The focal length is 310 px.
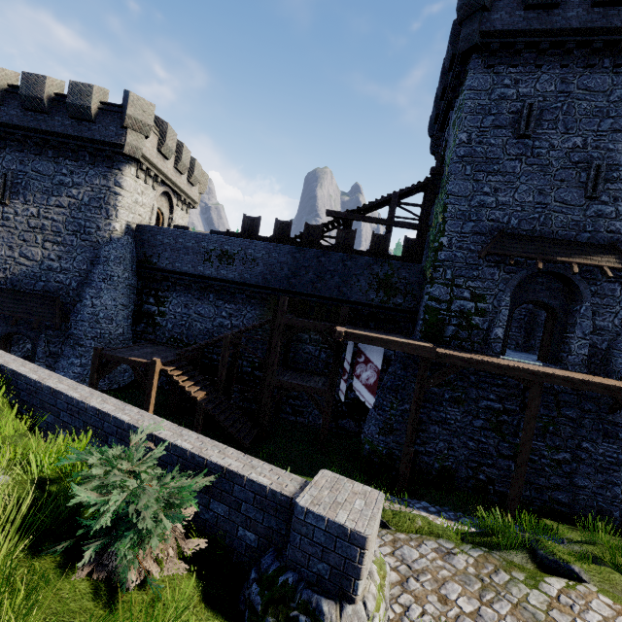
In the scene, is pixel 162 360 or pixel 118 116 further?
pixel 118 116

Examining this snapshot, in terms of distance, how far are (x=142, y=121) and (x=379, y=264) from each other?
1549 cm

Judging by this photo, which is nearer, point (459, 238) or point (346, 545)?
point (346, 545)

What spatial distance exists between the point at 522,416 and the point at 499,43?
16.7m

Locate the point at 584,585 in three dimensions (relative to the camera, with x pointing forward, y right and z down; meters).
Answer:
(6.17, 5.43, 5.45)

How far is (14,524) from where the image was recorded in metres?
2.95

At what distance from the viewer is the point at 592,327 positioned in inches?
532

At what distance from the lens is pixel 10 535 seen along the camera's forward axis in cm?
291

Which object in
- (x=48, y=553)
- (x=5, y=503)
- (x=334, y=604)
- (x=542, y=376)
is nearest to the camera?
(x=48, y=553)

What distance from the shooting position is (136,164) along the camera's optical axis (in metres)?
18.6

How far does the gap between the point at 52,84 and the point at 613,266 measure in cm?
2893

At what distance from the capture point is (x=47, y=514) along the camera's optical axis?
11.3ft

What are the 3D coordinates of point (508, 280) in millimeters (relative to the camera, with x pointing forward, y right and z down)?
(14258, 9067, -1404)

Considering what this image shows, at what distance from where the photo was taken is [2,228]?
1788cm

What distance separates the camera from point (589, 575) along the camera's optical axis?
6.32 m

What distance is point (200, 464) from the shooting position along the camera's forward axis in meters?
4.88

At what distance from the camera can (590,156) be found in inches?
533

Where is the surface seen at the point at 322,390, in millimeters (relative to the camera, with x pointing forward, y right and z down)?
(14898, 535, 3794)

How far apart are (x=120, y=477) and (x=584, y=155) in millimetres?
19353

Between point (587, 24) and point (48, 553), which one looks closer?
point (48, 553)

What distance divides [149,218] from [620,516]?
28656 millimetres

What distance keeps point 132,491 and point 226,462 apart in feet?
5.83

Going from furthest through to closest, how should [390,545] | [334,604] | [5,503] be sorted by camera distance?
[390,545] > [334,604] > [5,503]
